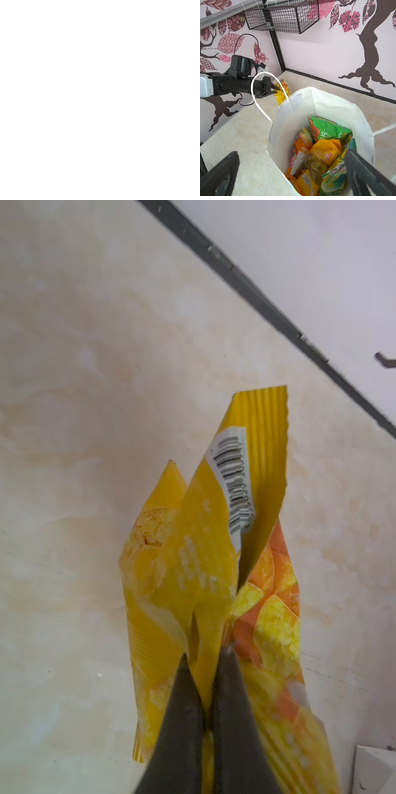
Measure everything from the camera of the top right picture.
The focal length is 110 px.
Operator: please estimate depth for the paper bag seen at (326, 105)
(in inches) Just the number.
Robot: 12.3
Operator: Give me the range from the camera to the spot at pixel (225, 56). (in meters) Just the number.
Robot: 0.574
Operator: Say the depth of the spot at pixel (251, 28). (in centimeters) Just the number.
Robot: 59.0
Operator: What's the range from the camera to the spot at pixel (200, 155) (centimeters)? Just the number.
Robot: 52.2
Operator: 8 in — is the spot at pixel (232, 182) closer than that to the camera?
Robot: Yes
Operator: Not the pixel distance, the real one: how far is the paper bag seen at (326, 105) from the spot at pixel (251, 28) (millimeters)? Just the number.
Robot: 585
